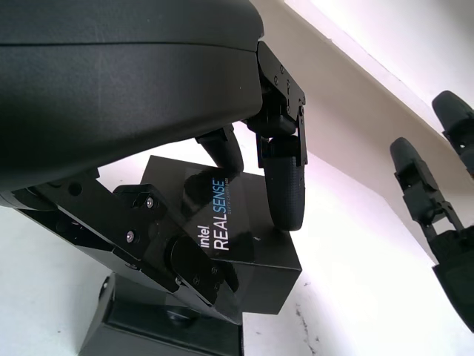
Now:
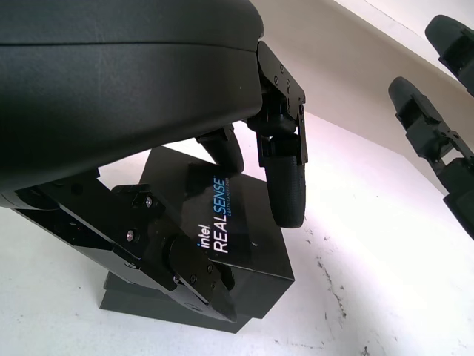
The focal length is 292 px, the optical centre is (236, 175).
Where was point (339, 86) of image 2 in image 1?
[337, 127]
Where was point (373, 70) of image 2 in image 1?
[371, 118]
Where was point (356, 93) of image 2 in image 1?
[352, 136]
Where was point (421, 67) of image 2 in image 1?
[416, 121]
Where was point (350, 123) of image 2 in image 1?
[343, 163]
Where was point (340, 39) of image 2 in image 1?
[344, 84]
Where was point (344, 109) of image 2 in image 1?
[339, 149]
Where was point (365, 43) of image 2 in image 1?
[367, 91]
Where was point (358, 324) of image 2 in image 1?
out of view
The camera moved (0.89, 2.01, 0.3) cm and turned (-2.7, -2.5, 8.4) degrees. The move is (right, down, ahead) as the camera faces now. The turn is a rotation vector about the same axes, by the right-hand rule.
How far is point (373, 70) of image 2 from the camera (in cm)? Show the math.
In image 1: (371, 118)
Lens distortion: small
With the camera's turn undone = (371, 118) rotated by (2.7, 2.5, -8.4) degrees = (377, 81)
Shift in y = 81 - 70 = 11 px
Pixels from centre = 81 - 175 = -94 px
Depth = (focal length × move down - pixels from centre × move ahead) / shift = (292 × 2.01 - (-94) × 0.3) / 11 = (586.92 - (-28.2)) / 11 = 615.12 / 11 = 55.9 cm
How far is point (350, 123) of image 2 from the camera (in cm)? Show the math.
In image 1: (343, 163)
Lens distortion: small
With the camera's turn undone = (343, 163) rotated by (2.7, 2.5, -8.4) degrees = (354, 132)
Shift in y = 132 - 123 = 9 px, too small to triangulate
Depth by eye ≈ 63.2 cm
